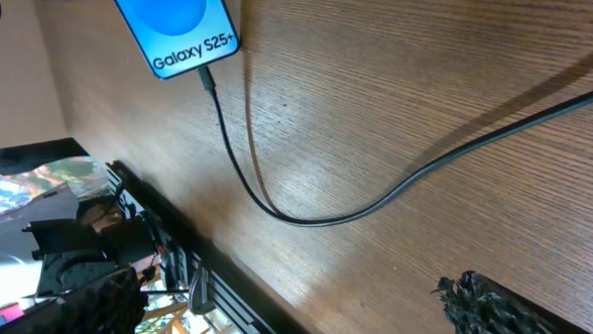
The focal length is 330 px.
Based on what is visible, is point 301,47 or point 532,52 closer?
point 532,52

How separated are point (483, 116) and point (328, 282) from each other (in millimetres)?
185

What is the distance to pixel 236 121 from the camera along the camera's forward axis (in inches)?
12.29

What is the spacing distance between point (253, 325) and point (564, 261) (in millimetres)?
303

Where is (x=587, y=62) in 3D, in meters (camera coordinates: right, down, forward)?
(0.119, -0.043, 0.131)

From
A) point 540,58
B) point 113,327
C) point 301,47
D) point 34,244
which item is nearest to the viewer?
point 113,327

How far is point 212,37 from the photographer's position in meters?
0.27

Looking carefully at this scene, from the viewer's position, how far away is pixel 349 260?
25.8 centimetres

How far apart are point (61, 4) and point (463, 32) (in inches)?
28.24

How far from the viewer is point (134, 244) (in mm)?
450

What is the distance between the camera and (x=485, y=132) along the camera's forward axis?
6.48 inches

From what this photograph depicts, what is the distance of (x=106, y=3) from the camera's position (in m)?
0.45

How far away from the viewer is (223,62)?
0.30 m

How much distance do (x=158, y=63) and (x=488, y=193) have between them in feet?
0.83

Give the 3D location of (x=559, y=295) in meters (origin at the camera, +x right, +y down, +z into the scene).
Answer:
(0.132, 0.065, 0.162)

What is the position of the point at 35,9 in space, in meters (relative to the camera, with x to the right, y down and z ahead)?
(-0.577, -0.349, 0.724)

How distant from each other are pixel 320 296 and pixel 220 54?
0.747ft

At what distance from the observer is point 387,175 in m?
0.21

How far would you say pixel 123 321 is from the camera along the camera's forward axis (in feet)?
0.28

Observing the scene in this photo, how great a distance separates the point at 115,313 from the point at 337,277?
0.701 feet

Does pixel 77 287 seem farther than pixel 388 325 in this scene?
Yes

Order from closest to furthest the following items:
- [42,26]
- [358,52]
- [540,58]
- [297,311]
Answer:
[540,58] < [358,52] < [297,311] < [42,26]

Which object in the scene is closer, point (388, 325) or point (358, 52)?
point (358, 52)
